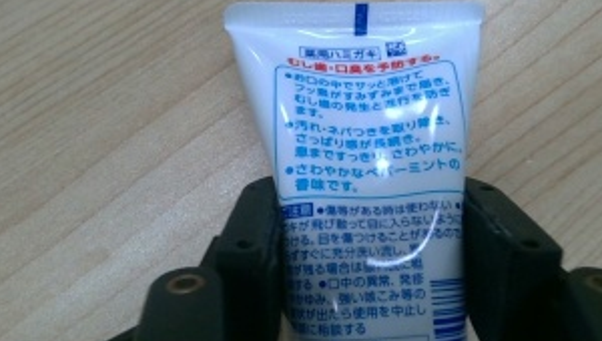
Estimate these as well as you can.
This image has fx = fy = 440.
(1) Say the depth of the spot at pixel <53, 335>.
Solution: 11.3 cm
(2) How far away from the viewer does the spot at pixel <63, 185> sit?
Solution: 11.6 cm
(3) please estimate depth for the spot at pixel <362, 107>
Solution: 8.5 cm
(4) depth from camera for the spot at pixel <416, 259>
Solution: 7.9 cm
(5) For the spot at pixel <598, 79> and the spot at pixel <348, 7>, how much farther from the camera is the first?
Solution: 2.1 cm
